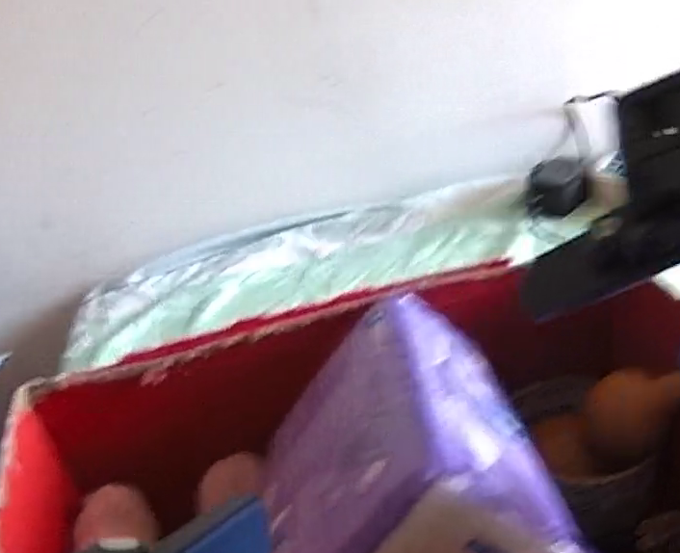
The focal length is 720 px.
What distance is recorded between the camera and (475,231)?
0.57 m

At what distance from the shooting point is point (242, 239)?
62.1 centimetres

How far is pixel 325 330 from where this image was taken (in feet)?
0.84

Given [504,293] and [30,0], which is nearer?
[504,293]

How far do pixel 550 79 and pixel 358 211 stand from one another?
216 mm

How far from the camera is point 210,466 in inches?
10.36

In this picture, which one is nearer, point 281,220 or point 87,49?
point 87,49

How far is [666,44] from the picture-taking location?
2.076 ft

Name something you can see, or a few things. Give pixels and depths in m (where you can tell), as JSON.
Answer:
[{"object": "purple tissue pack", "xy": [394, 439]}, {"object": "open red box", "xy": [109, 439], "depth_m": 0.251}]

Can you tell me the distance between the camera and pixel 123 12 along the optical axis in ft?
1.79

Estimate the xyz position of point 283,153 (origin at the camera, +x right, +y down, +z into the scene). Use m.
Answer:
(-0.051, -0.106, 0.620)

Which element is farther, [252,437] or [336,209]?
[336,209]

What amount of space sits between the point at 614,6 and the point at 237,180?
382 mm

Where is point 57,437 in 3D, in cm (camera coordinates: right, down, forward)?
(-10.6, 5.6, 24.5)

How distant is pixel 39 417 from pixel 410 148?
463mm

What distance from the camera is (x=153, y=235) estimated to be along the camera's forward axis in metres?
0.63

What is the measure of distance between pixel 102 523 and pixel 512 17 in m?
0.54

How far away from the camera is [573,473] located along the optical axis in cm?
25.8
